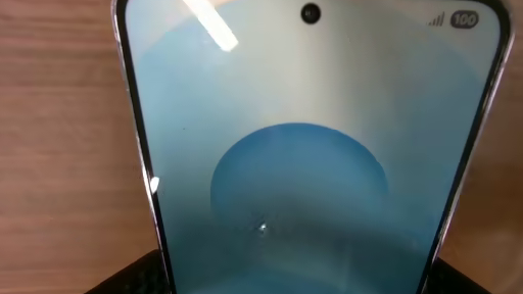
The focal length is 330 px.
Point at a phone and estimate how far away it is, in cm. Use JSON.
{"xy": [313, 82], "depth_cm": 6.6}
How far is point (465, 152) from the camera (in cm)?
7.2
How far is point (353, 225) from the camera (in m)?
0.081
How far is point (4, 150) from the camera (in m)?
0.132
